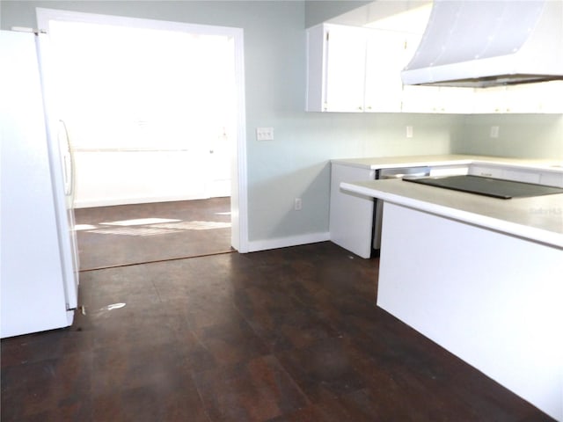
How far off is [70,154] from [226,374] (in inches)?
72.6

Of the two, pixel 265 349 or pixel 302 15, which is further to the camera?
pixel 302 15

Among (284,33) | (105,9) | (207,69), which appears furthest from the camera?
(207,69)

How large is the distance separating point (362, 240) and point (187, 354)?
2028 mm

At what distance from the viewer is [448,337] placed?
2.15 metres

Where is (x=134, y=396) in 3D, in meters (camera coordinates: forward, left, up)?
(1.83, 0.68, -0.86)

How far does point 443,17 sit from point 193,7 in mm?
2044

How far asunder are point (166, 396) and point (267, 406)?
47 cm

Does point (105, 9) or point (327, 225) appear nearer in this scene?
point (105, 9)

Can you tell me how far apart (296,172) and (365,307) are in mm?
1636

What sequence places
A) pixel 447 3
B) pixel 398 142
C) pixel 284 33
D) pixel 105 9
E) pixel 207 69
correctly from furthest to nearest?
pixel 207 69
pixel 398 142
pixel 284 33
pixel 105 9
pixel 447 3

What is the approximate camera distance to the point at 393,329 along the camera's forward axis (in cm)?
242

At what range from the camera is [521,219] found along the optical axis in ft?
4.86

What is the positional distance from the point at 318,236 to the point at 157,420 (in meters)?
2.72

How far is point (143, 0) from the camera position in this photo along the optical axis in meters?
3.05

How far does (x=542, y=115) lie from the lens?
3.87 m

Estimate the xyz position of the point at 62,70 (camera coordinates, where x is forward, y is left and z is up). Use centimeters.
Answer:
(553, 307, 197)

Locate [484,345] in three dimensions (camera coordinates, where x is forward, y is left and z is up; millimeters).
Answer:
(1950, -1004, -668)

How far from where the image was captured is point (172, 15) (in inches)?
124

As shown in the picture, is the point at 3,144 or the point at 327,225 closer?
the point at 3,144

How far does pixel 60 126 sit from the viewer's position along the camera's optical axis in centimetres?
246

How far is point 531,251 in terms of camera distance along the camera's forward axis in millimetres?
1660

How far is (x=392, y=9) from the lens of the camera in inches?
116
